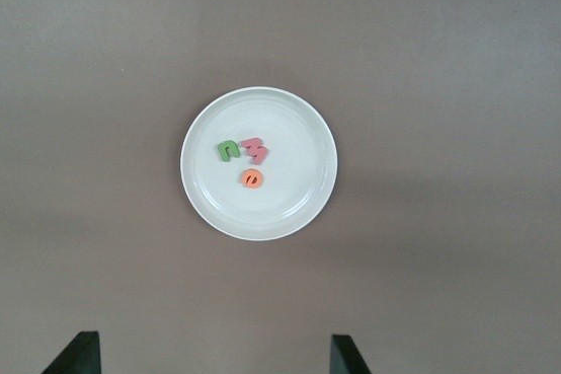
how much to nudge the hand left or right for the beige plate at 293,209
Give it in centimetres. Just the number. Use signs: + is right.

+7.9

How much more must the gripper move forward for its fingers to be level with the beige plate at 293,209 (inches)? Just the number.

14.3

